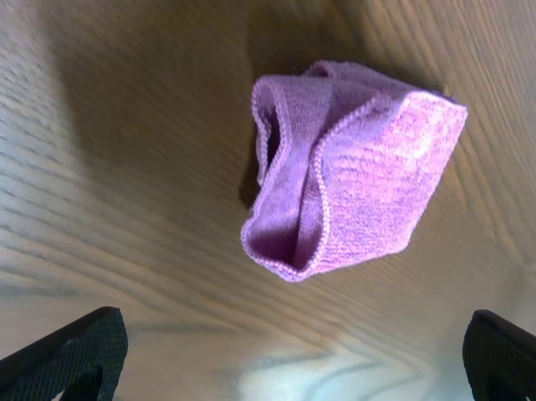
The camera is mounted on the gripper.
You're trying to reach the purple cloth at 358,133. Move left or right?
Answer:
Right.
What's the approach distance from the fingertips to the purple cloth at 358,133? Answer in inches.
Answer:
3.9in.
